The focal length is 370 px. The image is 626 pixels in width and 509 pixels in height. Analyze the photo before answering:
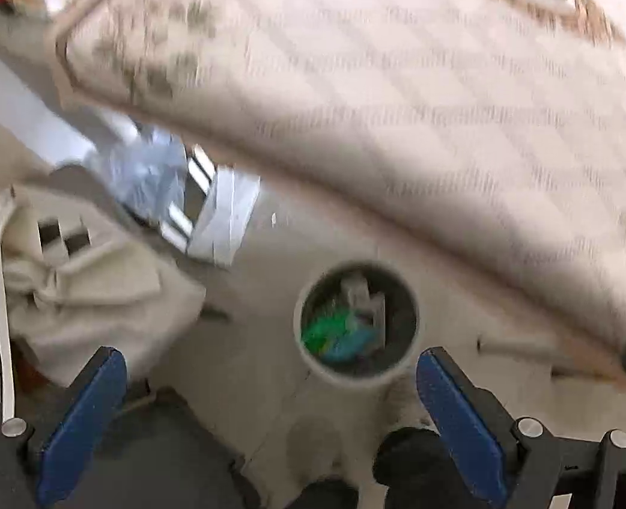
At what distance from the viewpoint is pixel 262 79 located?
0.789ft

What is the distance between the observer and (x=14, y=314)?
0.399 meters

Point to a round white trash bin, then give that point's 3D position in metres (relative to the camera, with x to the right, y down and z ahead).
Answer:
(355, 323), at (0.090, 0.144, 0.757)

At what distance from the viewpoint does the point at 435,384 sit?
0.106 metres

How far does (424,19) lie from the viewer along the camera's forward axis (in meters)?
0.255

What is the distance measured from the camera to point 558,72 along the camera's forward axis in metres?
0.250

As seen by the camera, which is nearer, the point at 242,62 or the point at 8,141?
the point at 242,62

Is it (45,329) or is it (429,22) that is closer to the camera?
(429,22)

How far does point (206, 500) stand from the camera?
625 millimetres

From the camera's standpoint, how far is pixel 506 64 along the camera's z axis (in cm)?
24.8

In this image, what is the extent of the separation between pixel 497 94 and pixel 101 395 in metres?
0.305

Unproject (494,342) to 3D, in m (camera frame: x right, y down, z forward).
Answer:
(0.469, 0.226, 0.840)

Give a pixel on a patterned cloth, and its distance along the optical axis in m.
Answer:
(386, 46), 0.247 m

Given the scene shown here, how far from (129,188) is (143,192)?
46 millimetres

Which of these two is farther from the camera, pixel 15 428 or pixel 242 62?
pixel 242 62

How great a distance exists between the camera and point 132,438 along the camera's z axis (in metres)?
0.627

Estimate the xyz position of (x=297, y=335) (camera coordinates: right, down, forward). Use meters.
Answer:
(-0.028, 0.153, 0.679)

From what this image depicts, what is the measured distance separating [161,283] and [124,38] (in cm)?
33.3

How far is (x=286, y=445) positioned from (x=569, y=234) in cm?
85.9
